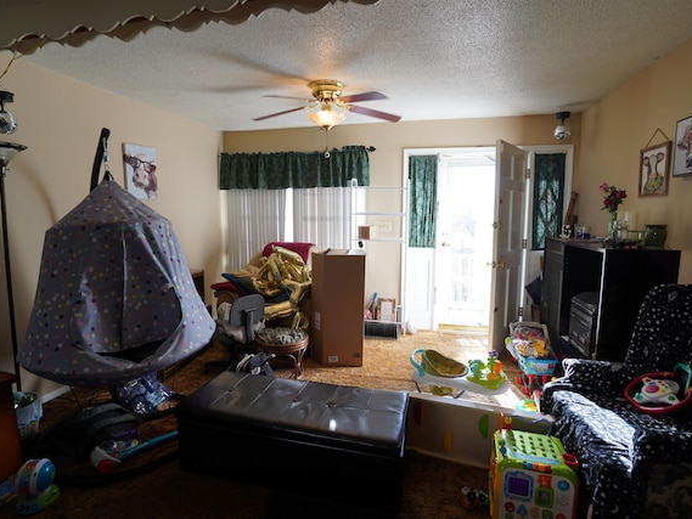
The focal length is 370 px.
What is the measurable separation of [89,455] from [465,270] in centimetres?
388

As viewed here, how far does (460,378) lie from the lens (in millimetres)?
2420

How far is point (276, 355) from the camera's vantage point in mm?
3033

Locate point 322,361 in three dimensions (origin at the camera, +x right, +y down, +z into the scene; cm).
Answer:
(-21, 93, 338)

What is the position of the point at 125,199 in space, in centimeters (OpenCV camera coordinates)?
(-118, -32, 195)

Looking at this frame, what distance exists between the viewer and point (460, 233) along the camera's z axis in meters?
4.43

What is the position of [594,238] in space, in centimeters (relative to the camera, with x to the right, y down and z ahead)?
(188, -16, 286)

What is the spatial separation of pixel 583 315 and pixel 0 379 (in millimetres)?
3265

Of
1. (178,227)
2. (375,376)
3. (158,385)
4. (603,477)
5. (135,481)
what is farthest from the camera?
(178,227)

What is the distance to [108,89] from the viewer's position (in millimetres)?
2985

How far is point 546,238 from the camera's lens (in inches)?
126

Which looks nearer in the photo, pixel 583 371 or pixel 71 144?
pixel 583 371

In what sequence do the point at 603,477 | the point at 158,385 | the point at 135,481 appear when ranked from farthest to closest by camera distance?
the point at 158,385 → the point at 135,481 → the point at 603,477

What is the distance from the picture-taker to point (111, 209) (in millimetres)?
1832

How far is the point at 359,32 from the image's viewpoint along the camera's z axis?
2085 millimetres

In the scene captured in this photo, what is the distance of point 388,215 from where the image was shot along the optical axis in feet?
13.8

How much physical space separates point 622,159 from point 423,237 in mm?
1916

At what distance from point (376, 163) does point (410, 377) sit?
2.41 meters

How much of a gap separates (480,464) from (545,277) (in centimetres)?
191

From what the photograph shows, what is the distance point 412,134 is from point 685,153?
248cm

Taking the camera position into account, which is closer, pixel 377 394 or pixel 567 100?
pixel 377 394

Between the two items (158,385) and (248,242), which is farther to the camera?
(248,242)

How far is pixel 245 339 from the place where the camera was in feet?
9.54
